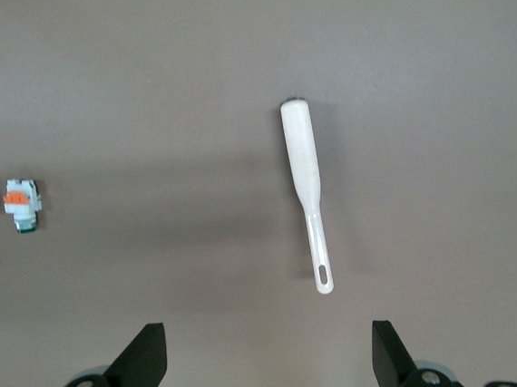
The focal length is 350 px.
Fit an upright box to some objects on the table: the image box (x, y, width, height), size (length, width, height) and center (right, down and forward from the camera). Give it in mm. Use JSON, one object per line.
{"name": "white plastic spatula", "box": [280, 99, 54, 195], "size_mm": [271, 39, 75], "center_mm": [76, 2, 511]}
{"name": "white and orange toy", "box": [4, 179, 38, 54], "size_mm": [81, 37, 33], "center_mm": [-365, 21, 584]}

